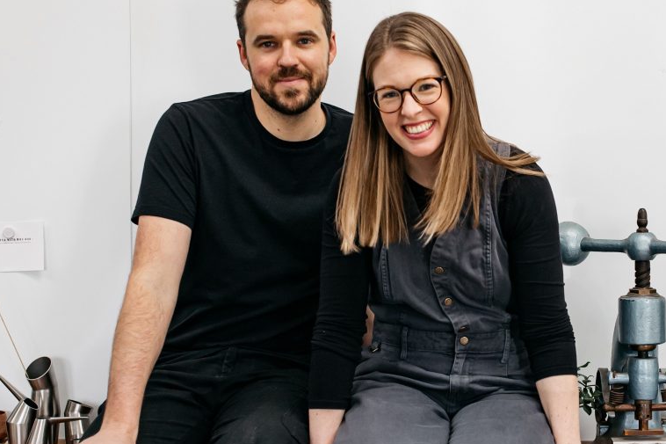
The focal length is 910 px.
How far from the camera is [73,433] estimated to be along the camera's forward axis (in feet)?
6.68

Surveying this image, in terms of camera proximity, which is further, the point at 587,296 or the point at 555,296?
the point at 587,296

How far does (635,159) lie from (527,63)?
32cm

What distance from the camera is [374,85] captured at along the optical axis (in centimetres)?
160

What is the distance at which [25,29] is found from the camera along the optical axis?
2.13m

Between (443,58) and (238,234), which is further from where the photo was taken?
(238,234)

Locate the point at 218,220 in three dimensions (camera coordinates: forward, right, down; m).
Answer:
(1.88, -0.23, 0.00)

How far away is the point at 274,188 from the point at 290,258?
148mm

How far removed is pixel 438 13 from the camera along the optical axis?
2.01m

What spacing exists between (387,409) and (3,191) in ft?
3.63

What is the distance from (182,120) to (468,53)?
64cm

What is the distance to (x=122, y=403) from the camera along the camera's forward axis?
5.47 feet

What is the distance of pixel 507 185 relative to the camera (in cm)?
164

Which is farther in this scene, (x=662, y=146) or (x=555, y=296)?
(x=662, y=146)

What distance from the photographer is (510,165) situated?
1621mm

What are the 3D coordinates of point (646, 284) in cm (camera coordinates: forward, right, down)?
(177, 62, 12)

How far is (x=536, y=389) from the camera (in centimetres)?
162

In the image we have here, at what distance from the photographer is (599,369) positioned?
5.78ft

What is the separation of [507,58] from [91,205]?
1006mm

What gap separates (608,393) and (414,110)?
0.69 meters

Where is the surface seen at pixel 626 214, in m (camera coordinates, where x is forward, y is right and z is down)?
(2.00, 0.66, -0.02)
